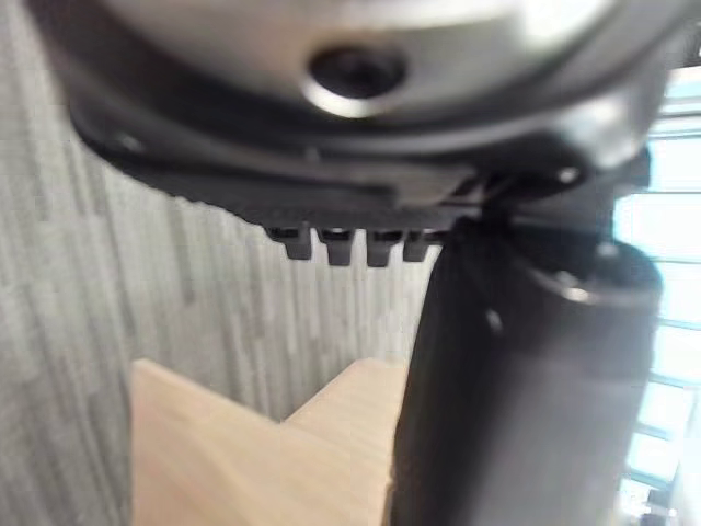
Judging from the image, how far is the surface at (239, 483) from the surface at (461, 377)?
Options: 32.8 cm | 48.3 cm
48.3 cm

Please verify whether the lens is less than 110 cm from the surface at (177, 421).
Options: Yes | No
Yes

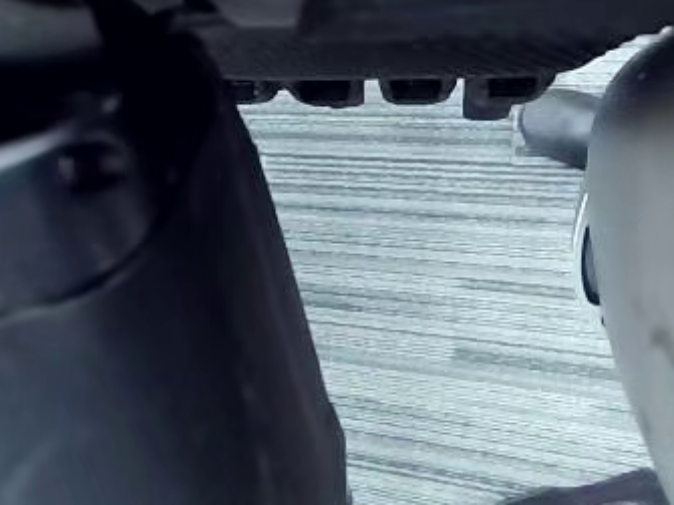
Judging from the image, how far is the surface at (532, 365) from the surface at (43, 435)?
Options: 38.4 cm | 85.8 cm | 57.4 cm | 128.4 cm
57.4 cm

Please verify whether the lens is less than 20 cm from the surface at (483, 99).
Options: Yes | No
Yes

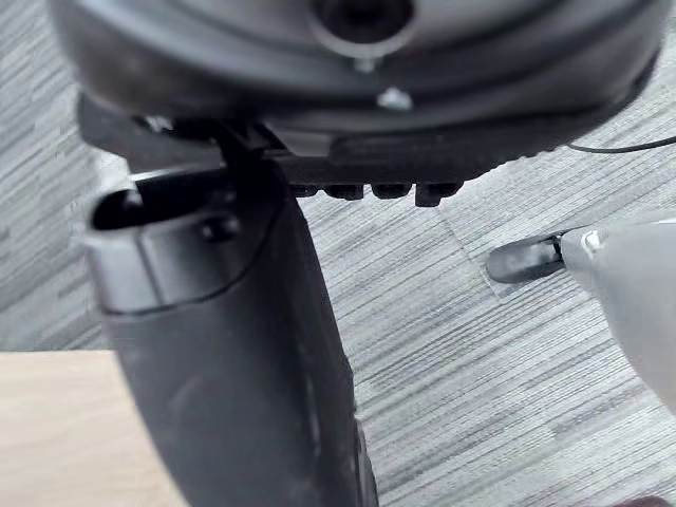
Judging from the image, how far is the surface at (650, 158) from the surface at (404, 363)?
Options: 78.0 cm | 50.2 cm
50.2 cm

Please verify whether the lens is less than 7 cm from the surface at (158, 254).
Options: Yes | No
Yes

